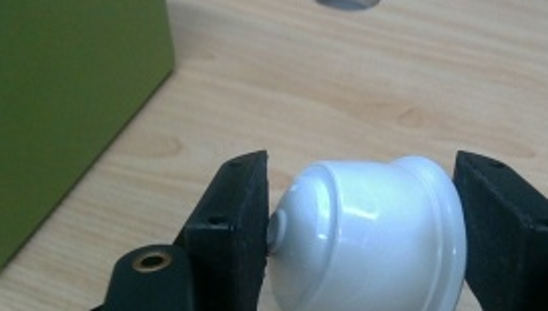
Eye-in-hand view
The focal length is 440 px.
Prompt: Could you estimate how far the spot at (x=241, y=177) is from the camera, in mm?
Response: Roughly 87 mm.

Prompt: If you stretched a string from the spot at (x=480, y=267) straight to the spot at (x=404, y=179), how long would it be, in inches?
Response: Roughly 0.9 in.

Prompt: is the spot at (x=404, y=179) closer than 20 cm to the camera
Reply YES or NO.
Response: YES.

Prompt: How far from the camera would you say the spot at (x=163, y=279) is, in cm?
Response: Roughly 6.3 cm.

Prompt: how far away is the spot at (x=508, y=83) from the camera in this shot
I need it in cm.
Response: Roughly 22.7 cm.

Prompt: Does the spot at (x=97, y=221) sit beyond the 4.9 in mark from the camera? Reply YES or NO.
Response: YES.

